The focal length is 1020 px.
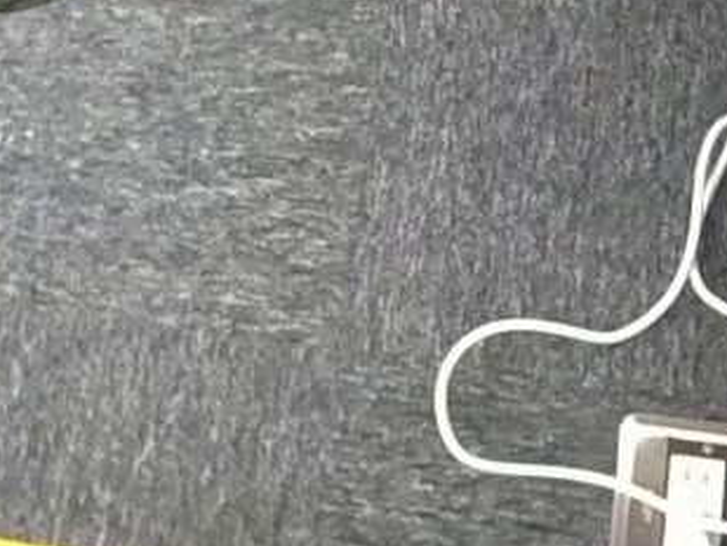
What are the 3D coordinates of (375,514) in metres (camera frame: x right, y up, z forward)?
(0.010, -0.174, 0.762)

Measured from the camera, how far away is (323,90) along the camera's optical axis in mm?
797

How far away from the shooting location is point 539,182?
0.767m

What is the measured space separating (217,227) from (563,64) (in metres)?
0.297

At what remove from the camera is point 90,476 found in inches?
31.34

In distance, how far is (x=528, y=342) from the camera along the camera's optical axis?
756 mm

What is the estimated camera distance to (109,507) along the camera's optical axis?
79.2 cm

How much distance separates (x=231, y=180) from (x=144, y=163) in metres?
0.072

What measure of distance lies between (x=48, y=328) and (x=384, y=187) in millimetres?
282

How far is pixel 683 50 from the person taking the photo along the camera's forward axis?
76.3 cm

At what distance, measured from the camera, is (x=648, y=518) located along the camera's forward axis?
0.728 meters

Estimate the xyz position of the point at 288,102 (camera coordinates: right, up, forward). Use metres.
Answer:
(-0.058, 0.135, 0.800)

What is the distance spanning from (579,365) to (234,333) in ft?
0.857

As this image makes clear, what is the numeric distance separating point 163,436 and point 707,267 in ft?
1.399

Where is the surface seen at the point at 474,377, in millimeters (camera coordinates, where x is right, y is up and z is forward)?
(83, -76, 759)

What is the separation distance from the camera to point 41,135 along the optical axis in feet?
2.707

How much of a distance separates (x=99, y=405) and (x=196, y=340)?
8.8cm

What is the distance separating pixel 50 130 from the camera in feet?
2.705
